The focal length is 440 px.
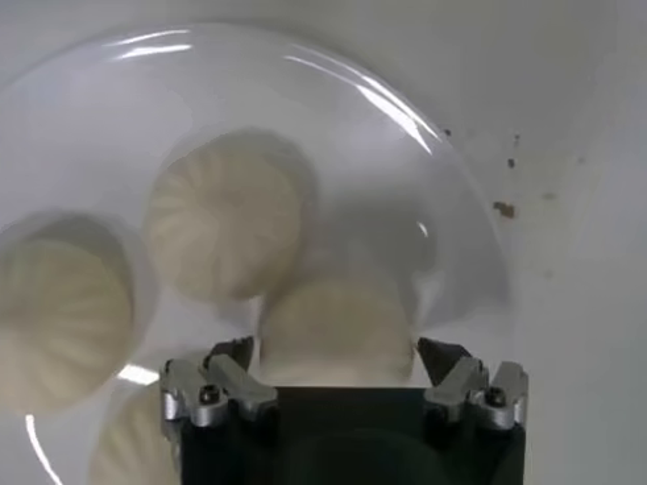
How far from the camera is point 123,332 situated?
220mm

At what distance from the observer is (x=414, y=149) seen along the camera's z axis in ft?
0.80

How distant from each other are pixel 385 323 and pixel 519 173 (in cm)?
12.7

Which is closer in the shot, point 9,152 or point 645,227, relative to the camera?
point 9,152

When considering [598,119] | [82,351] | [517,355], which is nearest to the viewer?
[82,351]

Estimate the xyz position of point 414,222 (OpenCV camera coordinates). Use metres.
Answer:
(0.052, -0.012, 0.249)

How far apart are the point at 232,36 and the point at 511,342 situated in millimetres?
226

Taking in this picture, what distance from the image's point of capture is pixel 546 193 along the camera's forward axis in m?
0.27

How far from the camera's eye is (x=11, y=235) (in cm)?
21.8

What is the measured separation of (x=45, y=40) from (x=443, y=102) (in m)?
0.23

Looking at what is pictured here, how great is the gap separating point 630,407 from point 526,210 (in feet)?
0.45

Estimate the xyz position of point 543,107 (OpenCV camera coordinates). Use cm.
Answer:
(13.9, -8.5, 27.7)

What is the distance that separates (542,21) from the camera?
282 millimetres

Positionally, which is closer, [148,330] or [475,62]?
[148,330]

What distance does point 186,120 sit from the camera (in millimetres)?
235

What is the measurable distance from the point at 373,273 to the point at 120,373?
0.478 feet

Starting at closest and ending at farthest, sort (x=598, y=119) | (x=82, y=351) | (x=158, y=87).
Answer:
(x=82, y=351)
(x=158, y=87)
(x=598, y=119)

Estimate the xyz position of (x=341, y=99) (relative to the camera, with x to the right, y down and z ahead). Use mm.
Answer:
(10, -78, 240)

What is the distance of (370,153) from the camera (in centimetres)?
24.6

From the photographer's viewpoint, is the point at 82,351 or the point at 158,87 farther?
the point at 158,87

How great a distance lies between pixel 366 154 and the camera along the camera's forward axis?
0.25m

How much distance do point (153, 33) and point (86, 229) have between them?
0.12 meters

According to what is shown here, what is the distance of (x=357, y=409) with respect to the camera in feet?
0.52
